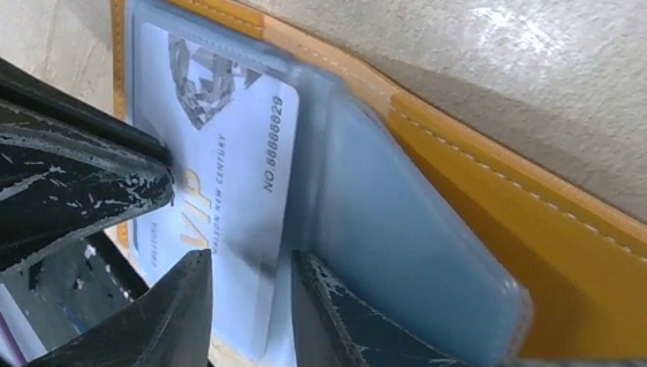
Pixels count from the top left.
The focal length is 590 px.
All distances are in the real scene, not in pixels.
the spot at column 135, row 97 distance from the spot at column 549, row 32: 0.114 metres
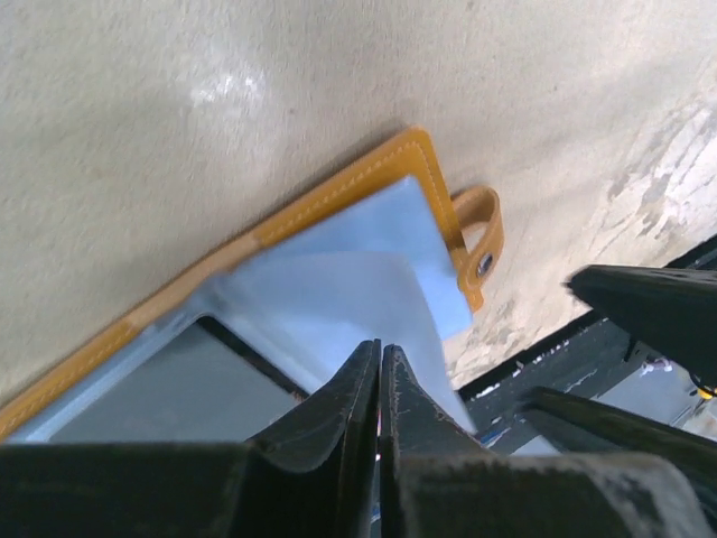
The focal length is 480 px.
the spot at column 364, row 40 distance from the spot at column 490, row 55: 0.047 metres
